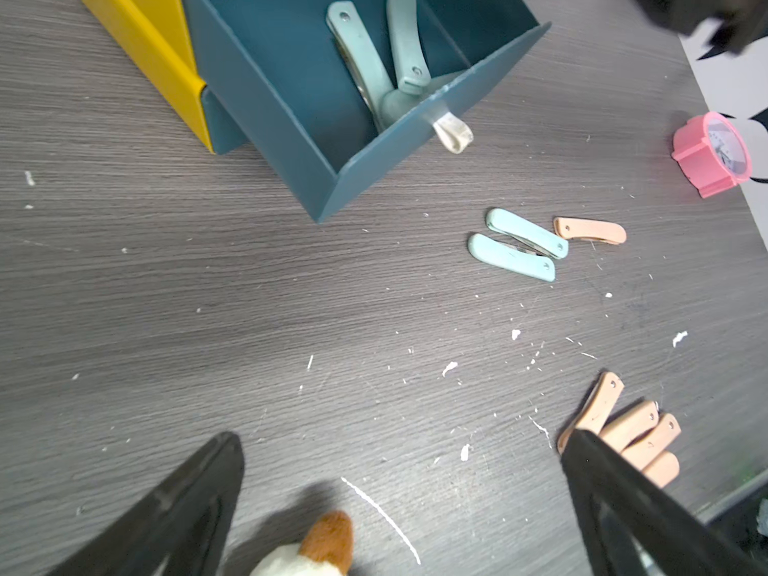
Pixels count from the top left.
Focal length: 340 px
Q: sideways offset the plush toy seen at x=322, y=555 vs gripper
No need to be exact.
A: 4 centimetres left
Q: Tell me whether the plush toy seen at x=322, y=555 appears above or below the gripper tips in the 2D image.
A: below
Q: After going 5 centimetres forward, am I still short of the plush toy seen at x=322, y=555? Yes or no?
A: no
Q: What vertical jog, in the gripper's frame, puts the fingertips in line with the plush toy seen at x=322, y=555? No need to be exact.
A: 13 centimetres down
